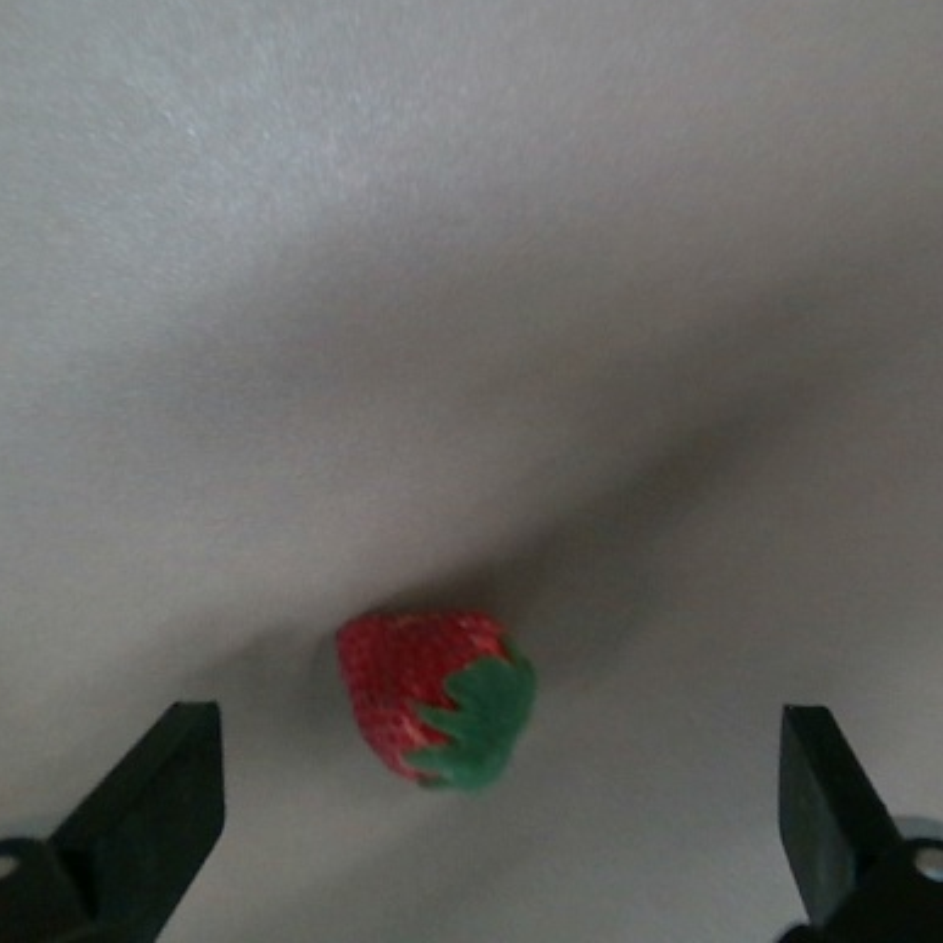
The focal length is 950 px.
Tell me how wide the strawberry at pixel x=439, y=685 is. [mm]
About 33 mm across.
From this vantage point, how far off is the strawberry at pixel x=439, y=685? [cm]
It's roughly 16.4 cm from the lens.
